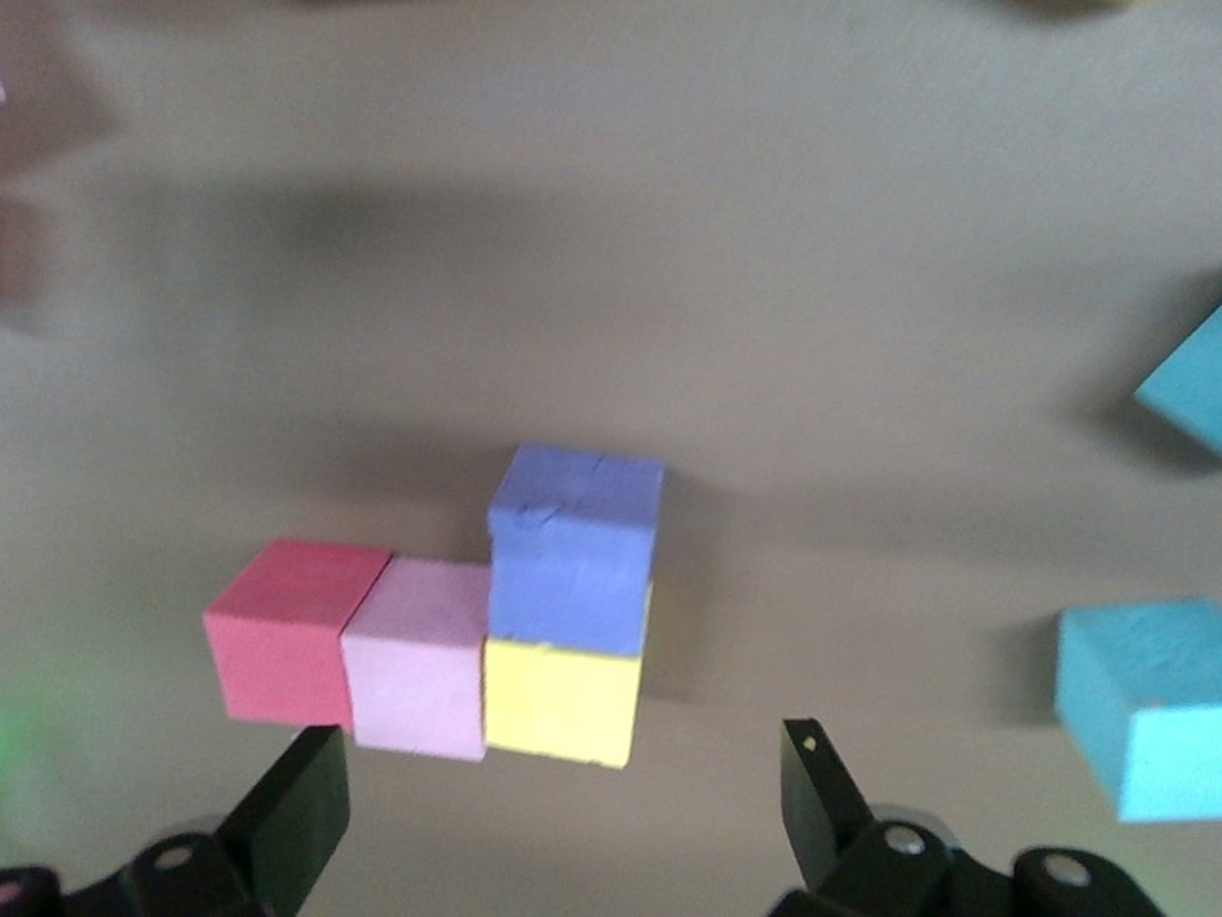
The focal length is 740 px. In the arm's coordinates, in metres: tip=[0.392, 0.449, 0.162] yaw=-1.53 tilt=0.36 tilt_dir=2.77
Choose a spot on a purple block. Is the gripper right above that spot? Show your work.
Purple block: at (573, 547)
Spot straight below the gripper: (642, 437)
Offset right in the image ≈ -0.020 m
Offset up in the image ≈ -0.020 m
Image right, in the arm's axes = (cos(yaw), sin(yaw)) = (cos(-1.53), sin(-1.53)) = (0.041, -0.999)
Image up, in the arm's axes = (-sin(yaw), cos(yaw)) = (0.999, 0.041)
Move = offset right × image right + offset up × image up = -0.020 × (0.041, -0.999) + (-0.020) × (0.999, 0.041) = (-0.021, 0.019) m
Goal = tip + move = (0.392, 0.449) + (-0.021, 0.019) = (0.371, 0.468) m
Distance to move = √((-0.021)² + 0.019²) = 0.028 m
Lined up (within 0.02 m)? 0.028 ≥ 0.02, so no
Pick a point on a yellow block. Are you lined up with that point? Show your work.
Yellow block: at (566, 702)
Spot straight below the gripper: (642, 437)
Offset right in the image ≈ -0.025 m
Offset up in the image ≈ -0.093 m
Image right, in the arm's axes = (cos(yaw), sin(yaw)) = (cos(-1.53), sin(-1.53)) = (0.041, -0.999)
Image up, in the arm's axes = (-sin(yaw), cos(yaw)) = (0.999, 0.041)
Move = offset right × image right + offset up × image up = -0.025 × (0.041, -0.999) + (-0.093) × (0.999, 0.041) = (-0.094, 0.021) m
Goal = tip + move = (0.392, 0.449) + (-0.094, 0.021) = (0.298, 0.470) m
Distance to move = √((-0.094)² + 0.021²) = 0.096 m
Lined up (within 0.02 m)? 0.096 ≥ 0.02, so no
